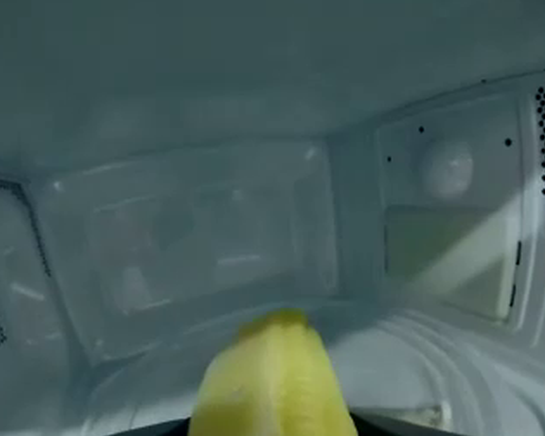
What is the depth value of the spot at pixel x=355, y=187?
26.0 cm
Distance of the spot at pixel x=97, y=269 from the lens?
20.4 cm
Can you estimate how far the spot at pixel x=97, y=269 is from the spot at pixel x=355, y=187?
25.4 cm
What is the depth value of the spot at pixel x=185, y=237?
24.1 cm
More than 48 cm between the camera and the spot at pixel x=243, y=308? Answer yes or no.
no
Compare the spot at pixel x=52, y=410 with the spot at pixel x=395, y=270: which one is closer to the camera?
the spot at pixel x=52, y=410
Depth reading at the spot at pixel x=362, y=170?
24.8 cm
